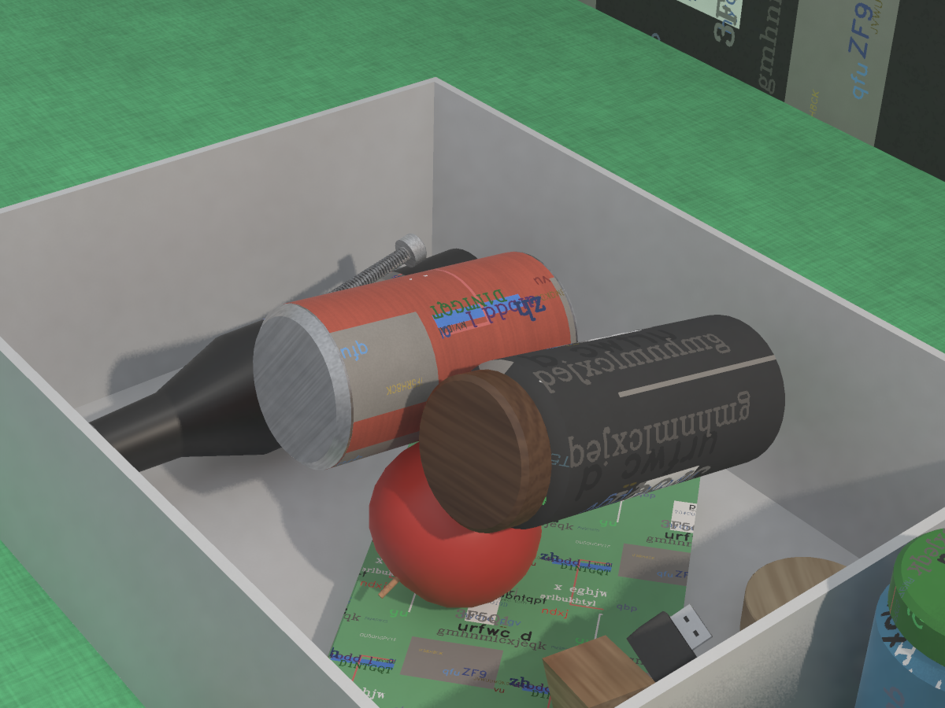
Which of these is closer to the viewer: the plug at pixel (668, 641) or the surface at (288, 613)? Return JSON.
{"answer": "plug at pixel (668, 641)"}
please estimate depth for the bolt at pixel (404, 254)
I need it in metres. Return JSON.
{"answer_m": 0.802}
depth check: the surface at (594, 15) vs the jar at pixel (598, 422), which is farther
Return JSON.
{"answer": "surface at (594, 15)"}
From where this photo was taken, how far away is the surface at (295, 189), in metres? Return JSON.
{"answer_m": 0.842}
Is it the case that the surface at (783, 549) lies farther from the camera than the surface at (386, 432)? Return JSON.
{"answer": true}
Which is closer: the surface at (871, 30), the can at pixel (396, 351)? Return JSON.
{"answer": "can at pixel (396, 351)"}
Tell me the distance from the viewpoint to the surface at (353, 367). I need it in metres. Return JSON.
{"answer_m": 0.610}
